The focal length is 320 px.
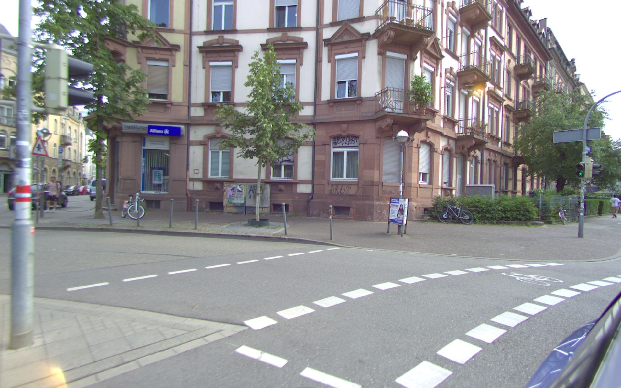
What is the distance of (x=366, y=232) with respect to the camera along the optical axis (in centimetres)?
1104

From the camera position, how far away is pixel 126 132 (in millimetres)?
16147

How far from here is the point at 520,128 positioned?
24921 mm

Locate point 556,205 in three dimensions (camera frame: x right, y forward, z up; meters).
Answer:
(13.61, 17.45, -0.80)

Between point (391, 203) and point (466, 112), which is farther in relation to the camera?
point (466, 112)

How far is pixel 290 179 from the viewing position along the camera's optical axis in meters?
15.8

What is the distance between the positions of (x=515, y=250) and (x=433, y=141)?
8.39m

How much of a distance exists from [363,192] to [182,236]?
26.7 ft

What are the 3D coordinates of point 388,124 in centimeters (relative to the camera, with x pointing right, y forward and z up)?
(353, 1372, 271)

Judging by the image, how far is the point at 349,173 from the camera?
1543cm

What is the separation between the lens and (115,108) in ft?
41.1

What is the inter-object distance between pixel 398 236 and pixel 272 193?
730cm

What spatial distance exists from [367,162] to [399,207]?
12.8 ft

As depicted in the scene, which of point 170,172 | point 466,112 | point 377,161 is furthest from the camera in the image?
point 466,112

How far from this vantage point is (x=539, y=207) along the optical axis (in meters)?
15.9

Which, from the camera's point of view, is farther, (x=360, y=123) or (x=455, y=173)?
(x=455, y=173)

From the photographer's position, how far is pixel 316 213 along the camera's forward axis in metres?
15.4

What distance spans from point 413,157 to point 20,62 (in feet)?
46.8

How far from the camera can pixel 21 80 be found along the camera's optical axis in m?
2.91

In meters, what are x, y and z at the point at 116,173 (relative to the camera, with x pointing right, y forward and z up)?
(-10.24, 17.33, 0.88)

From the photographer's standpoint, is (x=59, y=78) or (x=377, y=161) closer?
(x=59, y=78)

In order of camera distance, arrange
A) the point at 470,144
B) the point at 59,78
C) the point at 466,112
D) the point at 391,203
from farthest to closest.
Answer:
the point at 466,112, the point at 470,144, the point at 391,203, the point at 59,78

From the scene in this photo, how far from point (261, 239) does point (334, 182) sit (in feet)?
20.8
